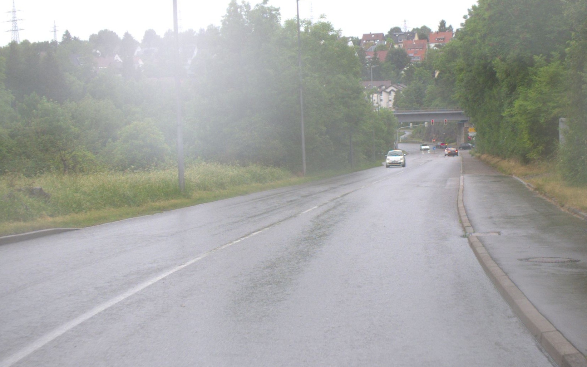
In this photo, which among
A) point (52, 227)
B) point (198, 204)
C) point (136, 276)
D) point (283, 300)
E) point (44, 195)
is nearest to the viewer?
point (283, 300)

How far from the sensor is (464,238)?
2047 cm

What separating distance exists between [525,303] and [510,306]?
0.39 meters

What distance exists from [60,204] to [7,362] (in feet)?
60.9

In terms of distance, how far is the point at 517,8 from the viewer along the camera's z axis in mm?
58131

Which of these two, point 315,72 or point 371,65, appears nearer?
point 315,72

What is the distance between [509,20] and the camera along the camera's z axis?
5954cm

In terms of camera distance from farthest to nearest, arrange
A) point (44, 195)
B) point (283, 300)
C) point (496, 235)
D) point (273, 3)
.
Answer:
point (273, 3), point (44, 195), point (496, 235), point (283, 300)

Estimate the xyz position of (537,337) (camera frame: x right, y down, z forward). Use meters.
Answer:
(1.98, 1.24, 9.94)

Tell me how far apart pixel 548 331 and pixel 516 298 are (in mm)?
2295

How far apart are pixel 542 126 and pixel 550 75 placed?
3518 mm

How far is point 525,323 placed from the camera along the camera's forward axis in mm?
10576

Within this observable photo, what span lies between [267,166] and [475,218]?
32.4 metres

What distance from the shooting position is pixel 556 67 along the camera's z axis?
53412 millimetres

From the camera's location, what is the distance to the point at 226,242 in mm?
20224

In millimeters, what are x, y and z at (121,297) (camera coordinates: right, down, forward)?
(-1793, 1181, 12748)

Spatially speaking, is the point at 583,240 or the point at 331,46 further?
the point at 331,46

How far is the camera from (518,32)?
5834 centimetres

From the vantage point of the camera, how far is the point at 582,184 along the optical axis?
3385cm

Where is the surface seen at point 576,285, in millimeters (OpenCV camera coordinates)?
(2954, 1056, 12820)

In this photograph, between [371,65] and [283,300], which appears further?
[371,65]

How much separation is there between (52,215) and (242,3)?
4357cm

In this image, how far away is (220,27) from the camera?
68917 millimetres
